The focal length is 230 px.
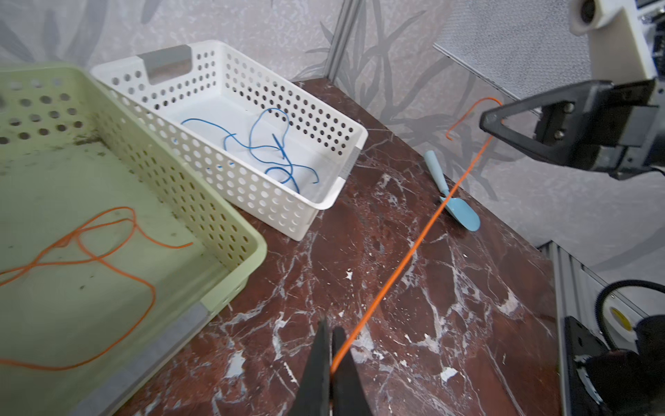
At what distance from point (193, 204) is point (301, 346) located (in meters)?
0.176

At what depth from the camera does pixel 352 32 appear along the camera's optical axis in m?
0.646

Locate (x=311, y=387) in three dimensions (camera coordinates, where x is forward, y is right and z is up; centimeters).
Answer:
(6.4, -0.5, -4.6)

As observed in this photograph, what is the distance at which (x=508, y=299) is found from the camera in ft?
1.296

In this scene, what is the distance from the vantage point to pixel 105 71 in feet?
0.848

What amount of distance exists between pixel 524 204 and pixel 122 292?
0.763m

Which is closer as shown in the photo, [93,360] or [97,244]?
[93,360]

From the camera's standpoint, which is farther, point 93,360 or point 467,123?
point 467,123

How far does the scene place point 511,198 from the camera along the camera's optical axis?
0.586m

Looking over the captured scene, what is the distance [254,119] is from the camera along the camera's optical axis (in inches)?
16.95

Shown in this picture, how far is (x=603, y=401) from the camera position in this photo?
1.030 ft

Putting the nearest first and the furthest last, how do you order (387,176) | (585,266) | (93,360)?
(93,360), (387,176), (585,266)

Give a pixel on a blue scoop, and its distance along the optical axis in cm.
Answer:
(457, 205), 49.6 cm

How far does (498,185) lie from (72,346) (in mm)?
765

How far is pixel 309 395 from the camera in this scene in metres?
0.061

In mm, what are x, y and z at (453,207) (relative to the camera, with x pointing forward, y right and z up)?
(490, 257, -1)

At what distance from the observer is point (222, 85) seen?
0.430m

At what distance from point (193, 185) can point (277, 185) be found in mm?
80
